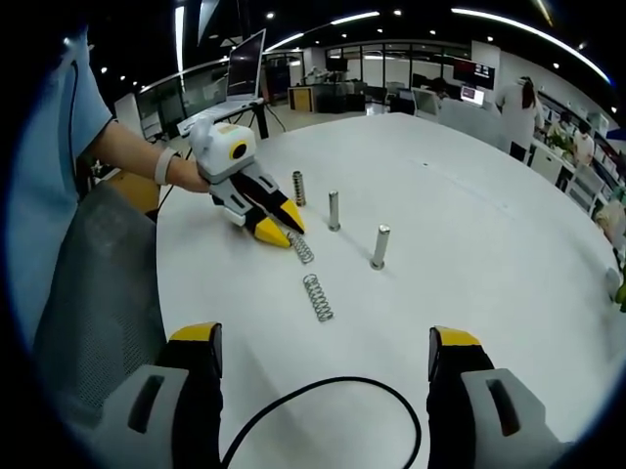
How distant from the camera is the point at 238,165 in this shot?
249mm

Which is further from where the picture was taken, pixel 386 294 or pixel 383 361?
pixel 386 294

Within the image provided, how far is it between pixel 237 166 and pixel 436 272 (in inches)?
11.37

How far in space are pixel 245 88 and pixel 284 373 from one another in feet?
2.411

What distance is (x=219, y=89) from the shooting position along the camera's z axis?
12.683 feet

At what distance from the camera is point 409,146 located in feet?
1.735

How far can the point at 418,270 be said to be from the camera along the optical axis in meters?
0.229

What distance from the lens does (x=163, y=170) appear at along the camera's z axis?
0.763 ft

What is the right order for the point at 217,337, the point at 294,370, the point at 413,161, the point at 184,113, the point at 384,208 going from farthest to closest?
the point at 184,113, the point at 413,161, the point at 384,208, the point at 294,370, the point at 217,337

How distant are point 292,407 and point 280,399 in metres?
0.014

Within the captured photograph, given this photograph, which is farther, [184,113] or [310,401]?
[184,113]

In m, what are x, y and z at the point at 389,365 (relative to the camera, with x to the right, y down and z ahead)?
(0.062, 0.115, 0.156)

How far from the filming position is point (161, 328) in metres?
0.208

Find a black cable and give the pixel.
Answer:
[333,380]

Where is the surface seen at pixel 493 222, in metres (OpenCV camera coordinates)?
(0.313, -0.030, 0.281)

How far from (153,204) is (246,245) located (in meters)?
2.150

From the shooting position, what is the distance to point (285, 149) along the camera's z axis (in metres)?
0.540

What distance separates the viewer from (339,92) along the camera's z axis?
393.5cm
